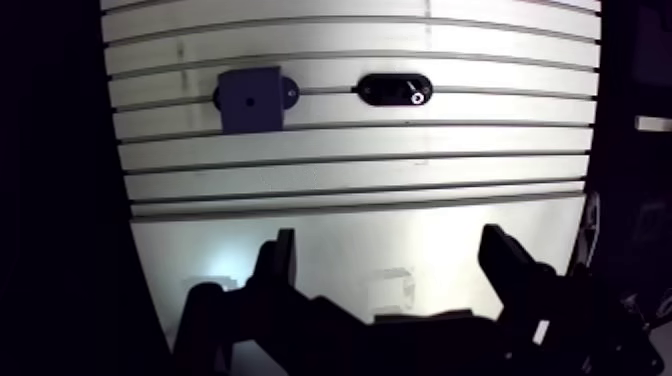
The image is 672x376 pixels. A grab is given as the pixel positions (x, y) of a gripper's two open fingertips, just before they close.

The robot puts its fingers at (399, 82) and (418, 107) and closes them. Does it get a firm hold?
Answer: Yes

